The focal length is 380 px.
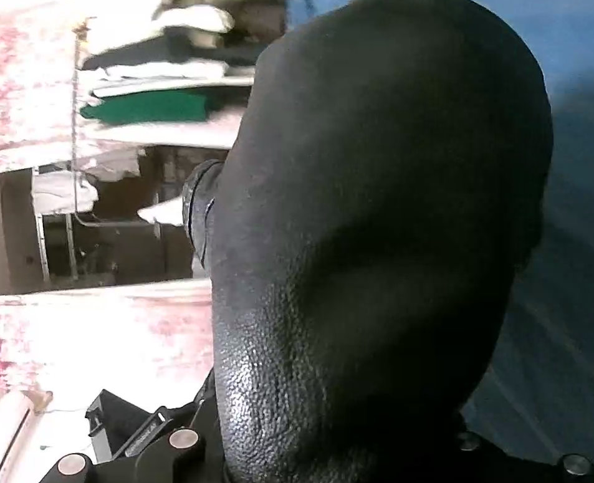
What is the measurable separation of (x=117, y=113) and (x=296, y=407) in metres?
1.774

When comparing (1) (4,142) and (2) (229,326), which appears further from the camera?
(1) (4,142)

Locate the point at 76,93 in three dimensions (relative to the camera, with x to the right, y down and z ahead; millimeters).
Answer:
(-1245, -848, 1780)

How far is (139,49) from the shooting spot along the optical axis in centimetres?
135.9

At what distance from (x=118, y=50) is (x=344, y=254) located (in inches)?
67.79

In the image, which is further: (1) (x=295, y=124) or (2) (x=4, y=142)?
(2) (x=4, y=142)

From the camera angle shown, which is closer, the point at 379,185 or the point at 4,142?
the point at 379,185

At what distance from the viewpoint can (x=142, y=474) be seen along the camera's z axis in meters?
0.065

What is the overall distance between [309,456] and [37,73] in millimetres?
2476

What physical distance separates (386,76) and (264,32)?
2014mm

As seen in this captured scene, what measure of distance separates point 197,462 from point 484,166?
89 mm

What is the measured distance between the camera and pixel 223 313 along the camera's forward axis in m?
0.073

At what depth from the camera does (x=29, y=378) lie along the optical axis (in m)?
2.070

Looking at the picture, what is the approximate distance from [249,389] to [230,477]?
0.078 ft

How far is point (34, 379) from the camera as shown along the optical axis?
2081 millimetres

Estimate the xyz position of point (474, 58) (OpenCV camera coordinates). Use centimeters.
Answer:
(3.3, -3.6, 6.2)

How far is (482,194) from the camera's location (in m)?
0.061

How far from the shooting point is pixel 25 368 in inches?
80.94

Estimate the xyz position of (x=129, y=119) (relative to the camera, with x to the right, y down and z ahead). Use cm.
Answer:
(-74.8, -55.0, 153.0)

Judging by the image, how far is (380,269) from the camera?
2.46 inches

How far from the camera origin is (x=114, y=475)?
2.74 inches
